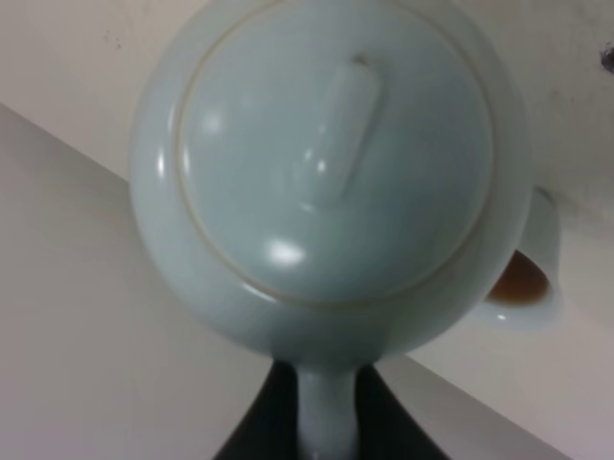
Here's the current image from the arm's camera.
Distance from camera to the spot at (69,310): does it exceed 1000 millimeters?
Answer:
nope
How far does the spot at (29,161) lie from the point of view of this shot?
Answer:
47.9 centimeters
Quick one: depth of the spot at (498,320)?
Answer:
22.6 centimeters
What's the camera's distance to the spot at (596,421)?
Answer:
32.3 centimeters
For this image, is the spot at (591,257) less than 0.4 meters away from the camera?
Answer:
yep
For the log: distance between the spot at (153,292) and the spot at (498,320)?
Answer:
28.6 centimeters
